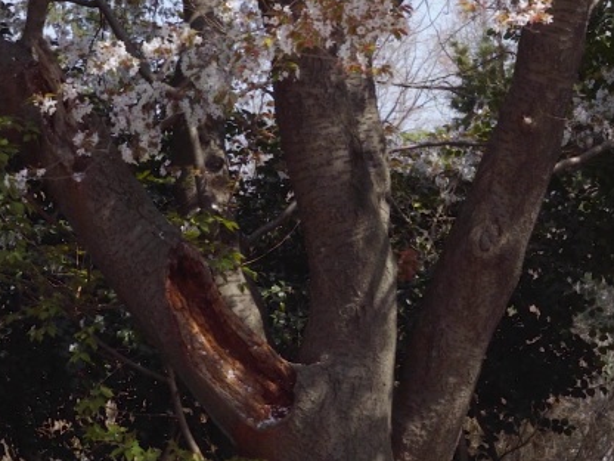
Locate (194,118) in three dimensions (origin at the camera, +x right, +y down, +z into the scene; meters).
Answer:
(-0.52, -0.52, 6.70)

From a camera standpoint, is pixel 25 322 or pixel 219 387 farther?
pixel 25 322

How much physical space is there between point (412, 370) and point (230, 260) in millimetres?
1012

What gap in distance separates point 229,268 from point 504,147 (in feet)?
4.36

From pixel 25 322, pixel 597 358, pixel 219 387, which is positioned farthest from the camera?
pixel 597 358

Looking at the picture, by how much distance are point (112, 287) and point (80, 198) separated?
422mm

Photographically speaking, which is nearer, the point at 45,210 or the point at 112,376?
the point at 45,210

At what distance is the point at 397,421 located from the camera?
645 centimetres

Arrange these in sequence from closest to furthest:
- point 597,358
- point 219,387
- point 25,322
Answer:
point 219,387, point 25,322, point 597,358

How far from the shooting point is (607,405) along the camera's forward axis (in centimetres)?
1391

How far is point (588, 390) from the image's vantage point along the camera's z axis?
9.81 m

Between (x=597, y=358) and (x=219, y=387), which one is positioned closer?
(x=219, y=387)

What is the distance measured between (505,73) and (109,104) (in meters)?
3.91

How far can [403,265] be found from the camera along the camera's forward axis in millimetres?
7184

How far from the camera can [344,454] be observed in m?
6.02

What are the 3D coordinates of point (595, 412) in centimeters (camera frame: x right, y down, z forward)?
(273, 172, 1356)

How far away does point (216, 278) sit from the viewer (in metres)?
6.24

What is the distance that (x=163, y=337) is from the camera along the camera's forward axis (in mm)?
6080

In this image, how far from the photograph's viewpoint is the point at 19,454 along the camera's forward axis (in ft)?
27.9

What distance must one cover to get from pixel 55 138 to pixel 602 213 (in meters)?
4.37

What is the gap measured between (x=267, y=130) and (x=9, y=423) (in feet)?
7.61

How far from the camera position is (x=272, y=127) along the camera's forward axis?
313 inches

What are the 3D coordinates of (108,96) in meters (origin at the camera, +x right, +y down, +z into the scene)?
(-0.91, -0.62, 6.65)
